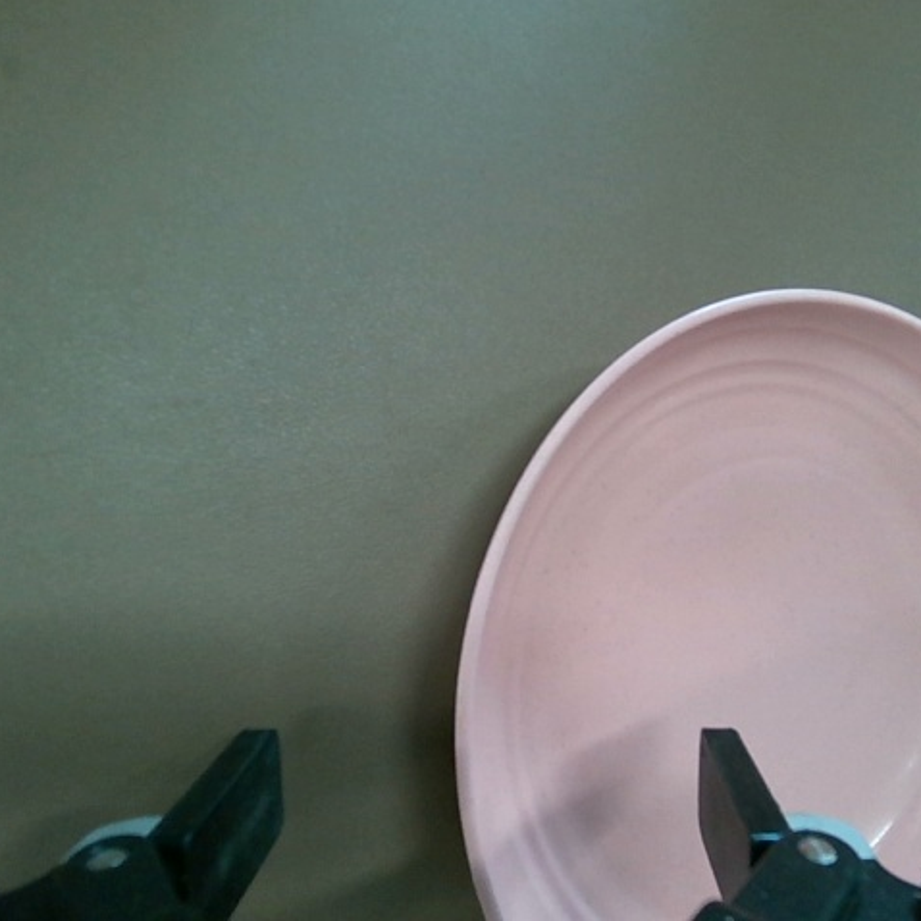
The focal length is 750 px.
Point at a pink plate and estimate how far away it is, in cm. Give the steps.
Pixel: (794, 530)
Edge pixels: (774, 291), (787, 810)
Size in pixels = √((787 − 774)² + (810 − 291)²) = 519 px
True size ≈ 13.6 cm
Depth = focal length × true size ÷ size in pixels = 750 × 13.6 ÷ 519 = 19.7 cm
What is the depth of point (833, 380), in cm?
20.7
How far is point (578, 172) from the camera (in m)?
0.194
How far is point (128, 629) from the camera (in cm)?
14.7
